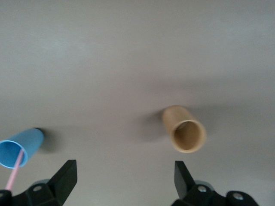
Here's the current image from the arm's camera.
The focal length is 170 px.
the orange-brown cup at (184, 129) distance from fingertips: 0.35 metres.
